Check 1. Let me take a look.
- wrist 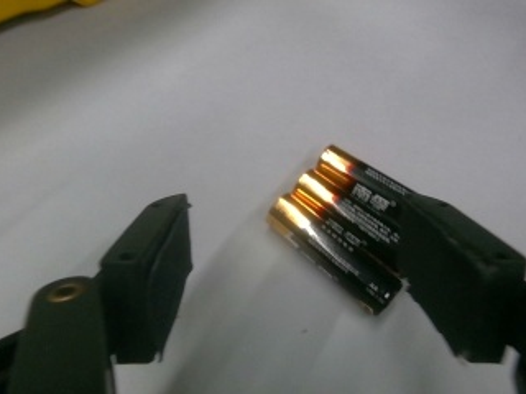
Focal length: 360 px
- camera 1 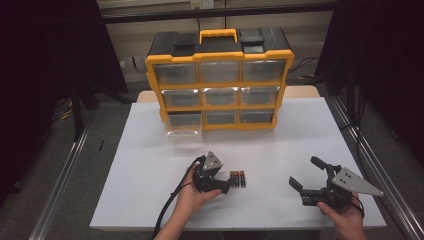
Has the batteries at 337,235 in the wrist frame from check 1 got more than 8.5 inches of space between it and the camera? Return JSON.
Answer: {"result": false}
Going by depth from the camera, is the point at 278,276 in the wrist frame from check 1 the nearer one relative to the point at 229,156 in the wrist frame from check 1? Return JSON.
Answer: {"result": true}
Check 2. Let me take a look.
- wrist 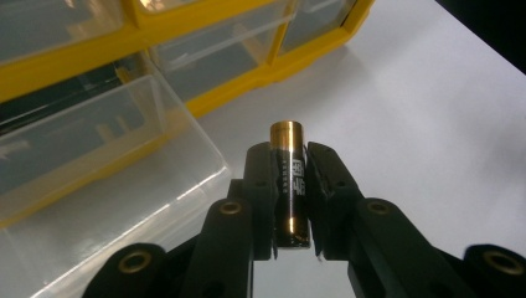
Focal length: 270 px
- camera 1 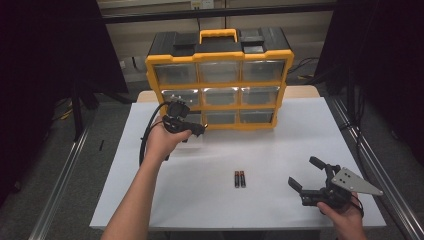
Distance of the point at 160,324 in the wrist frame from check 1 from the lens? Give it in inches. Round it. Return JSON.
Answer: {"result_in": 3}
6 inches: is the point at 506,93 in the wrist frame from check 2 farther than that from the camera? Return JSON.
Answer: {"result": true}
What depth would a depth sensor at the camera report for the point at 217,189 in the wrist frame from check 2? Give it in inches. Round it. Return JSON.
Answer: {"result_in": 9}
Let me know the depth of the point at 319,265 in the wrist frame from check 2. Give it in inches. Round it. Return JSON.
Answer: {"result_in": 9}
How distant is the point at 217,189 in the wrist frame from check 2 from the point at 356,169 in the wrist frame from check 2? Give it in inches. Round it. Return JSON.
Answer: {"result_in": 6}
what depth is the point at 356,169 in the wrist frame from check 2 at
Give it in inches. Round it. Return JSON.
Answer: {"result_in": 11}
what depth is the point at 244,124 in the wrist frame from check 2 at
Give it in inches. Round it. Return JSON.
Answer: {"result_in": 10}
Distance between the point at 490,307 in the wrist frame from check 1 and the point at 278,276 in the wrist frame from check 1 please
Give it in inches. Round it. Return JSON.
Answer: {"result_in": 3}
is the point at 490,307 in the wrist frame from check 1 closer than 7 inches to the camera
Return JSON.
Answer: {"result": true}
